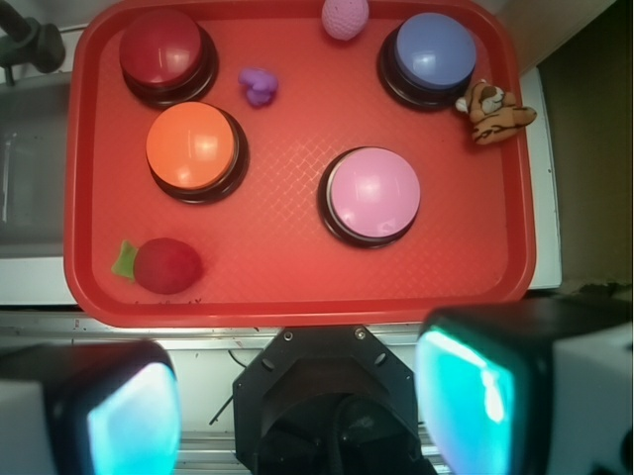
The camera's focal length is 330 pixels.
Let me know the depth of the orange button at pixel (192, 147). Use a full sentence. Along the camera's viewing axis, the orange button at pixel (192, 147) is 25.1 centimetres out.
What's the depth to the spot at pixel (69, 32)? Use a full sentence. From the viewpoint of this photo, the spot at pixel (69, 32) is 29.6 centimetres away.
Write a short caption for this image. Colorful buttons and toys on a tray
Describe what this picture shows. A red tray holds four round push buttons in different colors along with several small toys, with parts of a robot gripper visible at the bottom.
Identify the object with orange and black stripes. It is a small toy tiger.
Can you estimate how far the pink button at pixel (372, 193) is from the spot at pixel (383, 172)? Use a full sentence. As the crow flies, the spot at pixel (383, 172) to the pink button at pixel (372, 193) is 1.9 centimetres.
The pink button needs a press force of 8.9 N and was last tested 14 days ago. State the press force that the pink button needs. The pink button needs a press force of 8.9 N.
